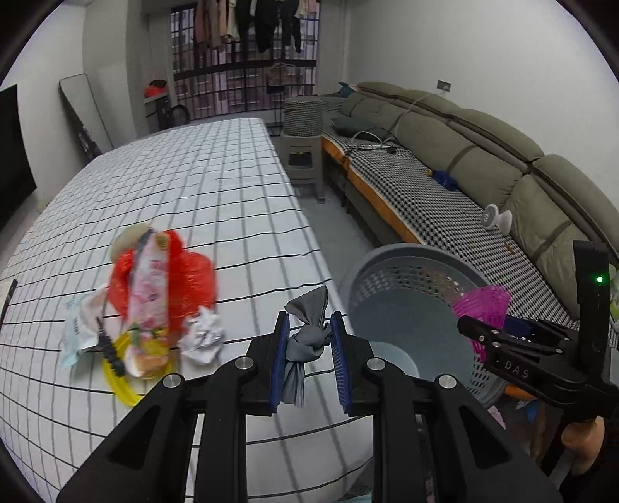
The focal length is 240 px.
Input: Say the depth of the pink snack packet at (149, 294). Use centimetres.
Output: about 15.2cm
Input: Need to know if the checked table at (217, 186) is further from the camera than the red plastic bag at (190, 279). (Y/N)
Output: Y
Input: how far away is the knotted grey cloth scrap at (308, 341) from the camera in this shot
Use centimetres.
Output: about 11.2cm
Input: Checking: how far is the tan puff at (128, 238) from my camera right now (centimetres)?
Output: about 21.7cm
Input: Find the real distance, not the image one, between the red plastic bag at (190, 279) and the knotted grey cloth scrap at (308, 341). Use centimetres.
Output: about 14.8cm
